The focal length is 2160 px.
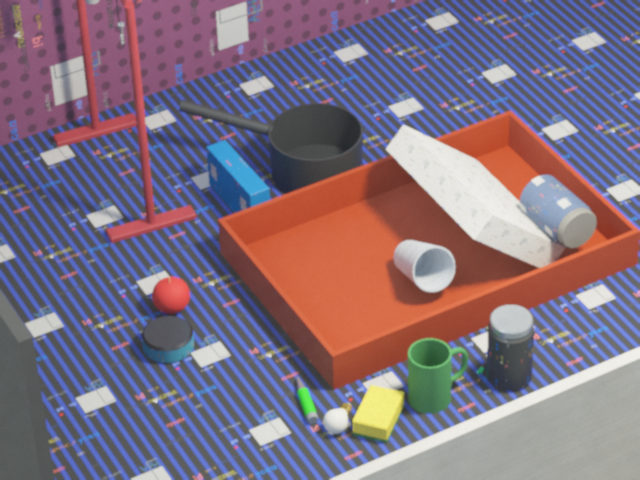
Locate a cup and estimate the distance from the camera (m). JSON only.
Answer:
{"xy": [425, 264], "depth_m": 3.691}

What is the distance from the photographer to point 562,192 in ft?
11.979

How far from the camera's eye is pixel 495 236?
11.721ft

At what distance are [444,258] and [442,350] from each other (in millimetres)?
250

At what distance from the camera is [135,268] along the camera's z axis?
373.6cm

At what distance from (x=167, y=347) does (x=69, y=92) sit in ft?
2.307

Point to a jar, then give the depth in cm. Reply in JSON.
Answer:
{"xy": [558, 211], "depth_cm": 362.2}

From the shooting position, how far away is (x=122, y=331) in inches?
142.27

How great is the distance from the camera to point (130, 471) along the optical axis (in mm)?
3366

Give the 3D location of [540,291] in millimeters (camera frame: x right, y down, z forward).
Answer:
(369, 86, 3615)

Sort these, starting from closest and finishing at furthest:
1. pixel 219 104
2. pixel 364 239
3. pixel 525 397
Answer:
1. pixel 525 397
2. pixel 364 239
3. pixel 219 104

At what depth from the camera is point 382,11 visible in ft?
14.112

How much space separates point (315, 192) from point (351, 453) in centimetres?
58.1

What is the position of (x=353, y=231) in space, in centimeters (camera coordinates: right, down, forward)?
(5.9, -1.5, 379.1)

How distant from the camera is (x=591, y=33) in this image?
4.237 metres

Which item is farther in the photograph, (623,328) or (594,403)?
(623,328)

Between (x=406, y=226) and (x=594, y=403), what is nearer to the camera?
(x=594, y=403)

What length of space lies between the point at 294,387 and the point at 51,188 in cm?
69.2

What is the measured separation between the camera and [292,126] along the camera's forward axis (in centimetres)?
394.2
